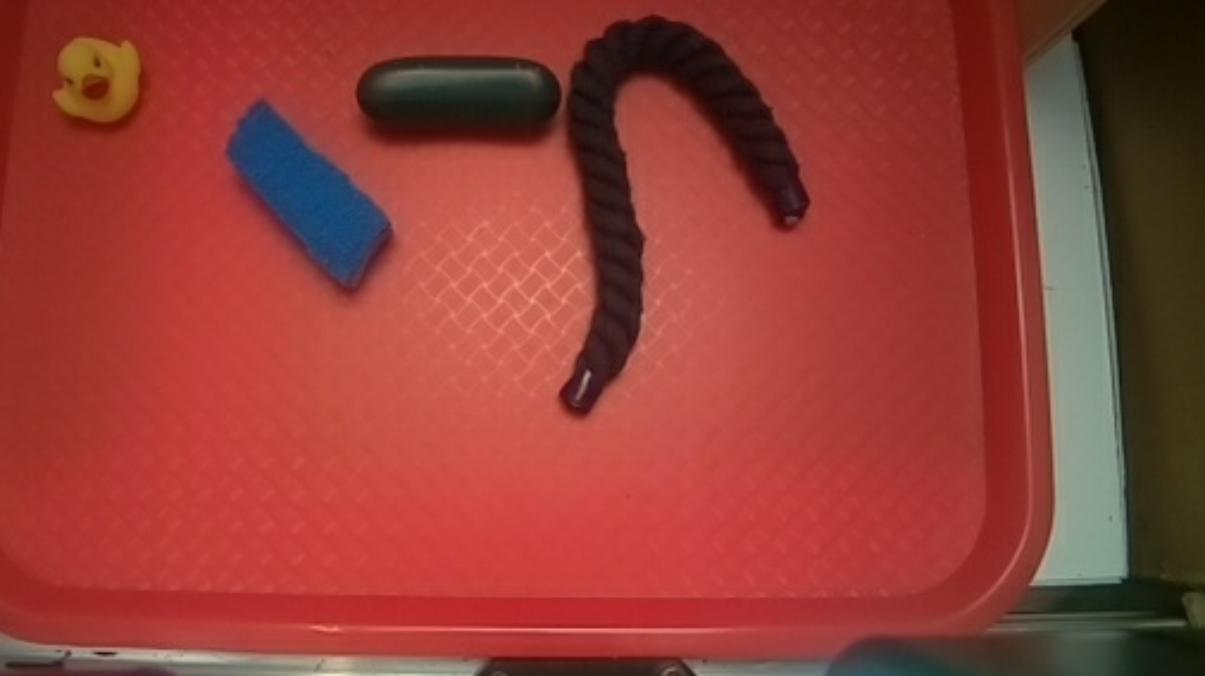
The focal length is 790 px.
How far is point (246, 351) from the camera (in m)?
0.298
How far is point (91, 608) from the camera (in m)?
0.283
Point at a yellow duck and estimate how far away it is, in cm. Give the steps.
Position in the image: (98, 72)
Edge pixels: (62, 77), (140, 84)
Apparent size = √((140 - 62)² + (84 - 77)²) = 78 px
Physical size ≈ 2.9 cm
Distance = focal length · physical size / apparent size = 790 · 2.9 / 78 = 29.4 cm
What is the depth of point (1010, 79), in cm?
28.8
